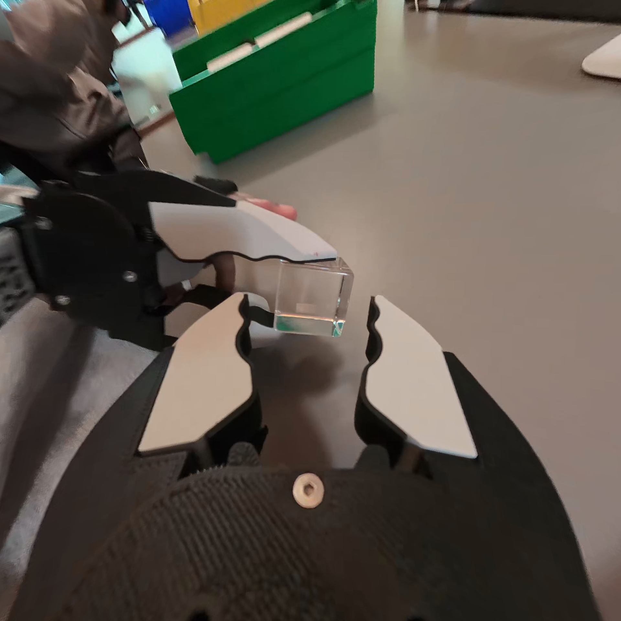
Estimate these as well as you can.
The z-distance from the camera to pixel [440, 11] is 458 mm.
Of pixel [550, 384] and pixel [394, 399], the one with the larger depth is pixel [550, 384].
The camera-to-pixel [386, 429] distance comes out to 68 mm.
